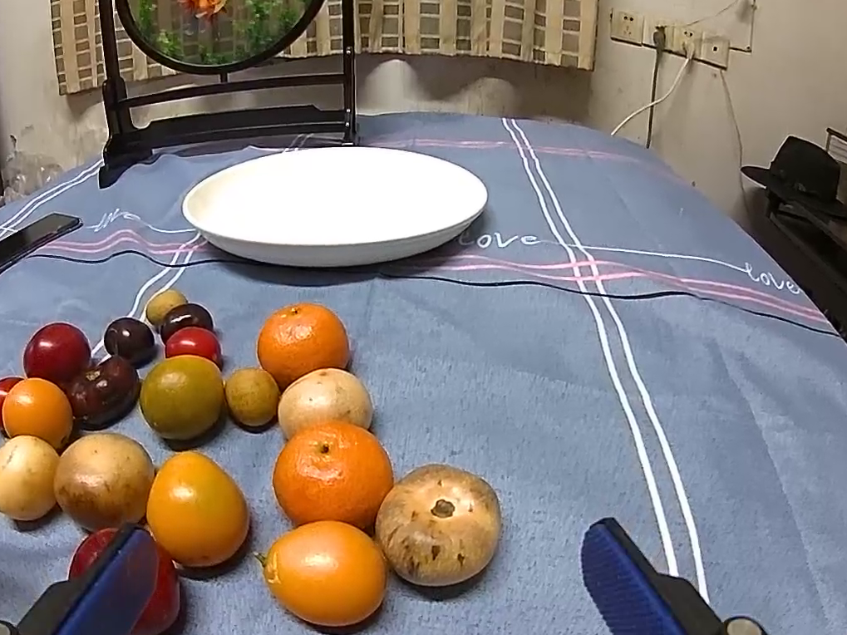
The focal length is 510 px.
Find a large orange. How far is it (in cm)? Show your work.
Location: (334, 473)
Edge pixels: (275, 469), (392, 478)
Apparent span = √((392 − 275)² + (478 − 469)²) = 117 px
Real span ≈ 4.2 cm
Depth = focal length × real span ÷ apparent span = 510 × 4.2 ÷ 117 = 18.3 cm
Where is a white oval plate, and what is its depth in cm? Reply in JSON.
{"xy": [302, 206], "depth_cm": 44.6}
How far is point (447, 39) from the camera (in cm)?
96.8
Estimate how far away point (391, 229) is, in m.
0.397
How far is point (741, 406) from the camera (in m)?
0.231
